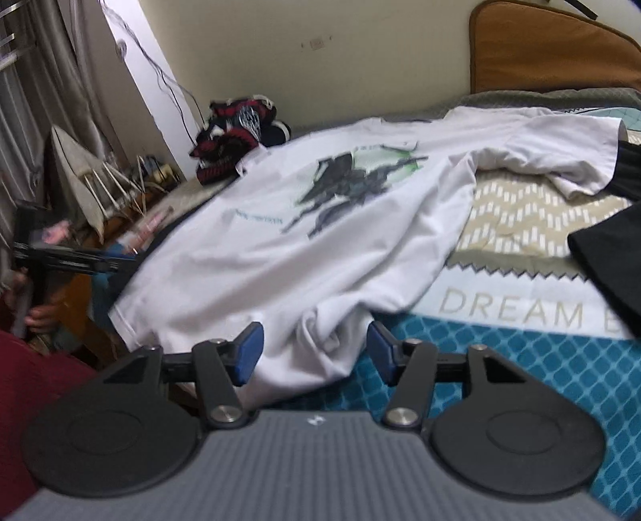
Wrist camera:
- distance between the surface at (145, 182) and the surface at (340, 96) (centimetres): 74
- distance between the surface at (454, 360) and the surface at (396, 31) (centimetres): 65
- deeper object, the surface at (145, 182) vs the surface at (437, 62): surface at (145, 182)
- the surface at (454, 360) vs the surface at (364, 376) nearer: surface at (454, 360)
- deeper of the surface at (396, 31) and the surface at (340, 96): surface at (340, 96)
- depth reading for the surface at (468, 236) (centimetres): 23
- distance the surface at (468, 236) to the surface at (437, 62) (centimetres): 47
